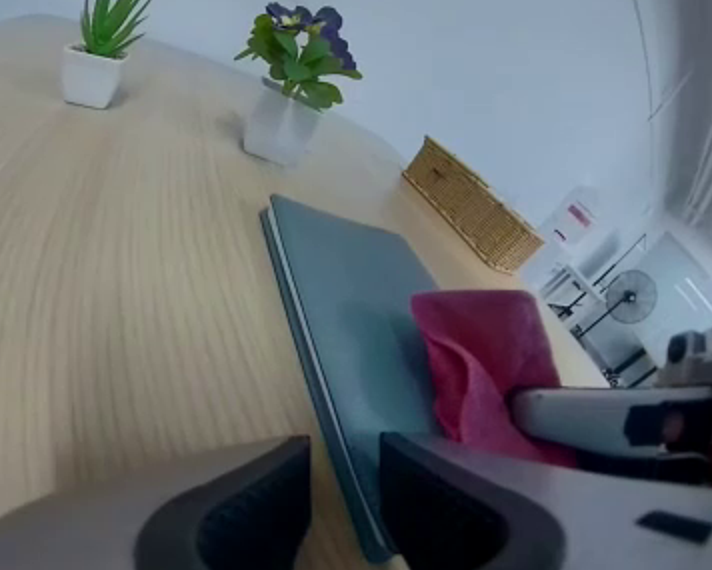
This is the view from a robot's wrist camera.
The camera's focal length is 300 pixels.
Prompt: From the camera's point of view, is the flat teal-grey rectangular notebook seen at column 347, row 297 more than 11 centimetres away?
Response: Yes.

Prompt: I want to know how far the spot at pixel column 309, row 401 is from the camera. (Unit: cm)
Response: 13.0 centimetres.

